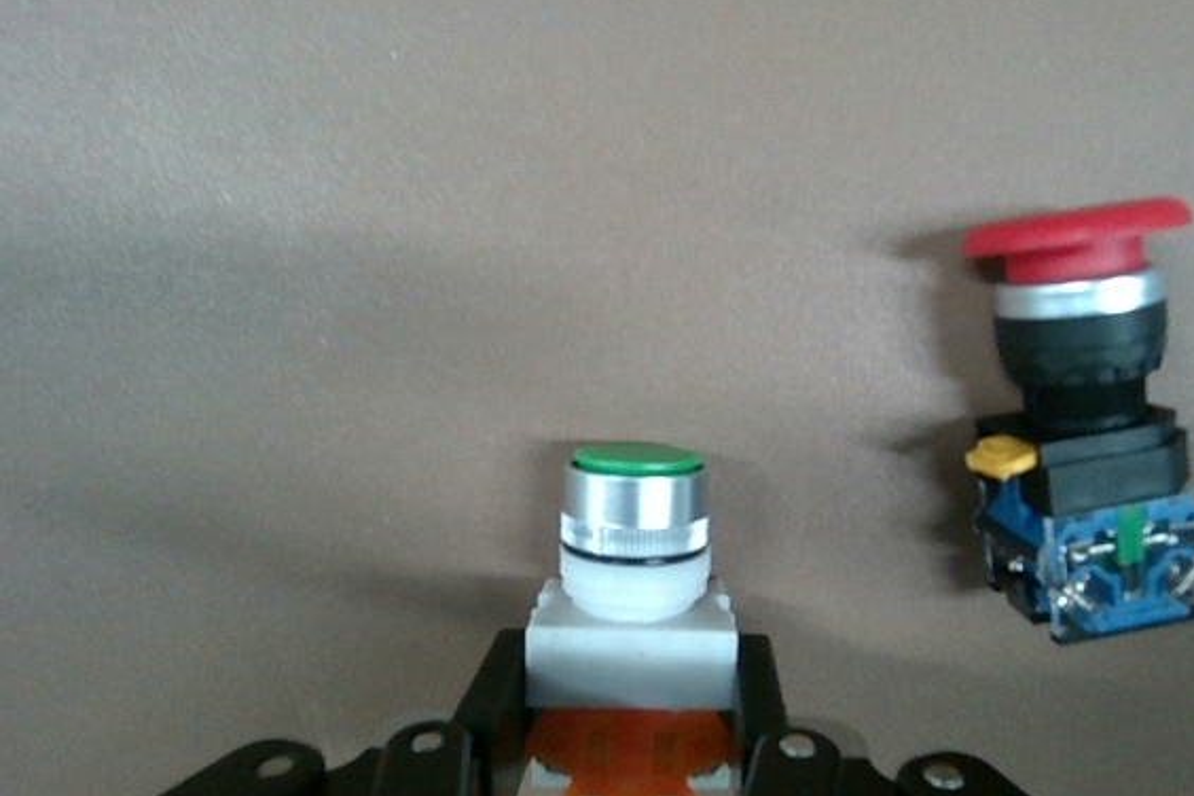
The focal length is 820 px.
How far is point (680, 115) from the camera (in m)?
0.16
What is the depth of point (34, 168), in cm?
15.2
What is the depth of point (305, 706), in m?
0.17
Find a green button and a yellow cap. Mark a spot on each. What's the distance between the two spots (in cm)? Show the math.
Green button: at (604, 458), depth ≈ 14.1 cm
Yellow cap: at (1004, 458), depth ≈ 14.4 cm
Gap across the image ≈ 7.0 cm
Depth gap = 14.4 − 14.1 = 0.3 cm
Distance = √(gap across the image² + depth gap²) = √(7.0² + 0.3²) = 7.0 cm
